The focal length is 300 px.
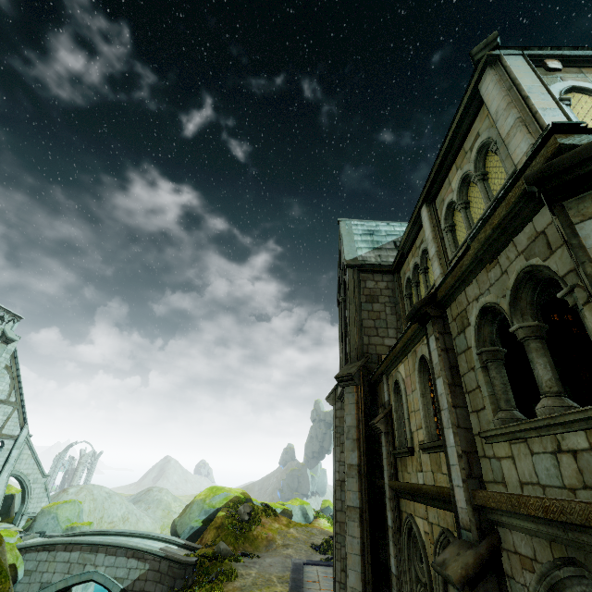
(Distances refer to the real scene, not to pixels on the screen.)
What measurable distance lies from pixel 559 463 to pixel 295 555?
76.5 feet

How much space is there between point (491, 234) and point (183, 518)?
30.6m

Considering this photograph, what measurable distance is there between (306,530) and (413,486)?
2498 cm

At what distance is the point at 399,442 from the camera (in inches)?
342

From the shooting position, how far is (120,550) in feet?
60.1

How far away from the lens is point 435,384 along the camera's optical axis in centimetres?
580

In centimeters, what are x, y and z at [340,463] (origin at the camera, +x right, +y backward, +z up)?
(206, -1356, -769)

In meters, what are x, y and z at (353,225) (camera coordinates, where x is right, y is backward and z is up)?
(3.62, -18.53, 4.43)

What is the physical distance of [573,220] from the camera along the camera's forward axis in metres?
2.94

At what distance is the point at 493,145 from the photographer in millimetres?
7082

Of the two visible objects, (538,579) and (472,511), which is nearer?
(538,579)

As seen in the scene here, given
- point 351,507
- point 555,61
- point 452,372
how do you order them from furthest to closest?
point 351,507, point 555,61, point 452,372

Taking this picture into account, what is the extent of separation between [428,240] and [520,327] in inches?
268

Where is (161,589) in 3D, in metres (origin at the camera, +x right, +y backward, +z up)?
(-7.91, -17.41, -17.27)

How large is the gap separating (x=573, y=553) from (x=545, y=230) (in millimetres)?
3491

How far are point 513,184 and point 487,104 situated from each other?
479 centimetres

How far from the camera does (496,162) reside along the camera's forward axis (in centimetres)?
888

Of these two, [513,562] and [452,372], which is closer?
[513,562]

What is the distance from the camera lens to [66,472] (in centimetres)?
7438

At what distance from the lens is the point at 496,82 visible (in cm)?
673

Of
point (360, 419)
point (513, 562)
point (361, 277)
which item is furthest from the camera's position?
point (361, 277)

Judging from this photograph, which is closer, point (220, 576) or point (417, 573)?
point (417, 573)

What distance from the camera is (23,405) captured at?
25.3m
